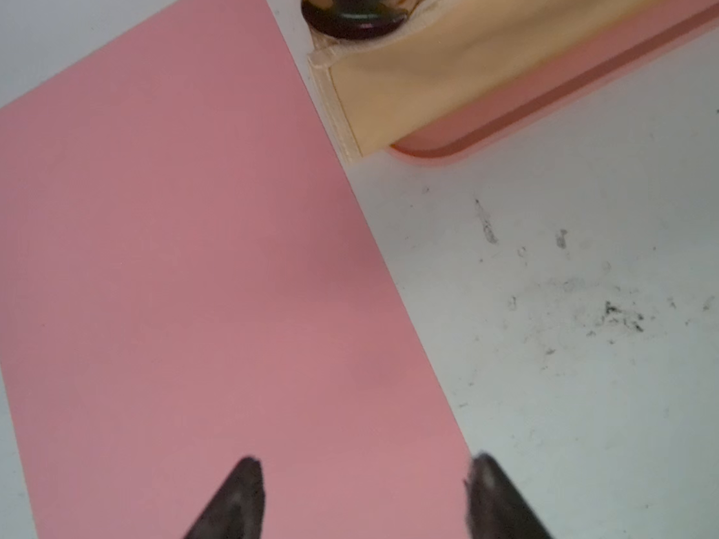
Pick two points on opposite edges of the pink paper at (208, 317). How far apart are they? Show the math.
Actual span ≈ 20.8 cm
Opposite edges: (10, 407), (375, 243)
Span in the image = sqrt((375 - 10)^2 + (407 - 243)^2) = 400 px
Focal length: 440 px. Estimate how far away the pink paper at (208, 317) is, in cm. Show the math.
Distance = focal length * actual span / span in the image = 440 * 20.8 / 400 = 22.9 cm
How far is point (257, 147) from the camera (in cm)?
22.8
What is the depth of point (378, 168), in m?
0.214
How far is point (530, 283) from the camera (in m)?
0.193
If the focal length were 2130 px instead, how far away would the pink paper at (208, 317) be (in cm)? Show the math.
Distance = focal length * actual span / span in the image = 2130 * 20.8 / 400 = 110.8 cm
